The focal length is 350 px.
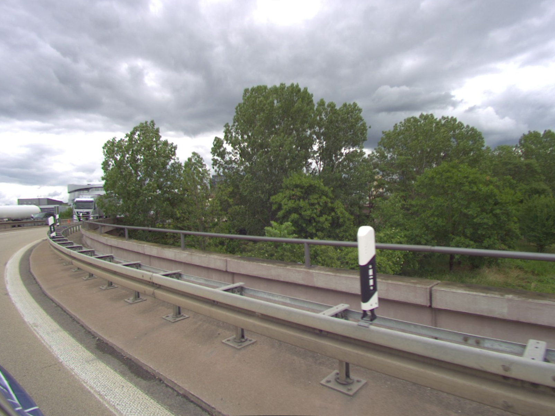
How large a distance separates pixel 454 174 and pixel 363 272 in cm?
1476

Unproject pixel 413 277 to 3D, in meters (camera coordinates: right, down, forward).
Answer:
(14.37, 7.13, 36.44)

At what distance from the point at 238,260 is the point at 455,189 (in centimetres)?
2161

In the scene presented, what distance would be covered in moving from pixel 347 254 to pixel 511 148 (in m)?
59.4

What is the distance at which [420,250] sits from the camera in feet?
114

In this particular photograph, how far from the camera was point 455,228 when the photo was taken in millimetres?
37107

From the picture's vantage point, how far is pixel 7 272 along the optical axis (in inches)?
335

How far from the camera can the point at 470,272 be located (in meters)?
39.3

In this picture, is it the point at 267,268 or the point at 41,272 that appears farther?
the point at 267,268

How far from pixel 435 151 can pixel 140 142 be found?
44.1 meters

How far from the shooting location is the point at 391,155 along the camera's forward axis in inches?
2290

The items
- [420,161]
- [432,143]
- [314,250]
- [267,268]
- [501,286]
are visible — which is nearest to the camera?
[267,268]

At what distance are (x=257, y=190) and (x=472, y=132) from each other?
37.2 meters

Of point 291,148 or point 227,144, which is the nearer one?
point 291,148

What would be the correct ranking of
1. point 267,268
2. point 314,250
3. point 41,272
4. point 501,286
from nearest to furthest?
1. point 41,272
2. point 267,268
3. point 314,250
4. point 501,286

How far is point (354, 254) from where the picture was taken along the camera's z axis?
31.0m

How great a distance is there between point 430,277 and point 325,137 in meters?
21.8

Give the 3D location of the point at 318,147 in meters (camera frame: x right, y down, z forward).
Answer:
(5.71, -8.19, 48.45)

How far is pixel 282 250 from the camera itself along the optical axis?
2817 cm

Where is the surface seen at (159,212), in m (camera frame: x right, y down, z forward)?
(-12.90, 0.51, 37.75)

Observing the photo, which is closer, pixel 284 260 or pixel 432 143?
pixel 284 260

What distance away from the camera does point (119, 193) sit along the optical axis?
36.6 meters

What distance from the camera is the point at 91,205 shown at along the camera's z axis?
47275 mm
